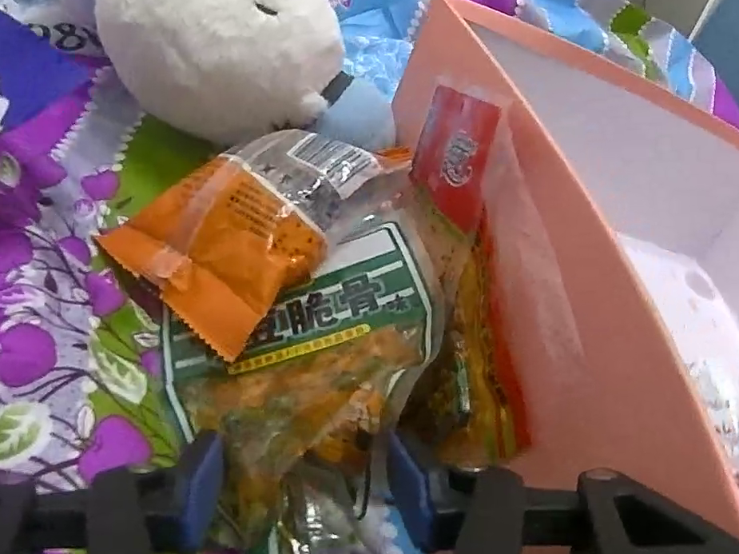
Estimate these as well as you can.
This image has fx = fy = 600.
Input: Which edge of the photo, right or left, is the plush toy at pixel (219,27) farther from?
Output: right
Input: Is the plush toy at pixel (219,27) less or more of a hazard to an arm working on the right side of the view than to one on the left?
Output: less
